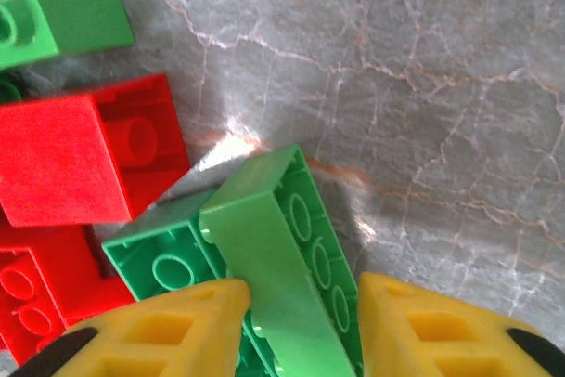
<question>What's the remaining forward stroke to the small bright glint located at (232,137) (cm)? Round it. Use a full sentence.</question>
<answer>The forward offset of the small bright glint located at (232,137) from the gripper's fingertips along the approach axis is 3 cm.</answer>
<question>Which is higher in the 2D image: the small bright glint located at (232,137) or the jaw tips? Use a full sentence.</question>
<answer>In the 2D image, the small bright glint located at (232,137) appears higher than the jaw tips.</answer>
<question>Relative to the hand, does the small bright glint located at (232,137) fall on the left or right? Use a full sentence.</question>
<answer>Measured against the claw, the small bright glint located at (232,137) lies left.</answer>
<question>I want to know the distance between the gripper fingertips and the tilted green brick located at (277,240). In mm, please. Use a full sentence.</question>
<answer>Right now, the tilted green brick located at (277,240) is 19 mm from the gripper tips.</answer>
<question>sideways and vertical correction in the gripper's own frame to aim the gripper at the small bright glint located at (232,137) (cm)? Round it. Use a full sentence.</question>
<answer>The alignment correction needed for the small bright glint located at (232,137) in the tool frame is 2 cm to the left and 3 cm up.</answer>
